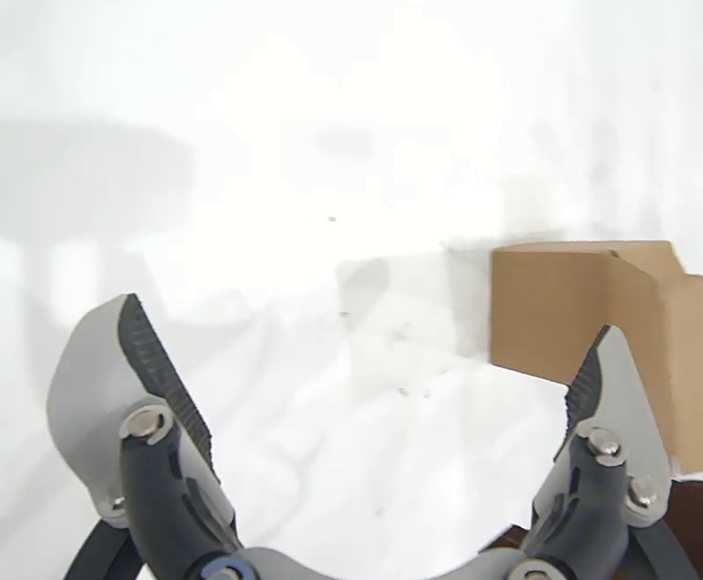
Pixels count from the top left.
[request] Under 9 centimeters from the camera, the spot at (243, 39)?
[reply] No
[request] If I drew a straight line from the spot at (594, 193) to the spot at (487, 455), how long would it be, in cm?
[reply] Just about 23.4 centimeters.
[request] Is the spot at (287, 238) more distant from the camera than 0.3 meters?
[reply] No
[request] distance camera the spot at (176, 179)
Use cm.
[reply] Around 16.7 centimeters.
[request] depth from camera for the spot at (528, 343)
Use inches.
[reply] It's roughly 10.3 inches from the lens.
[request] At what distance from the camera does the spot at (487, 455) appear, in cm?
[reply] Maybe 30.1 centimeters.
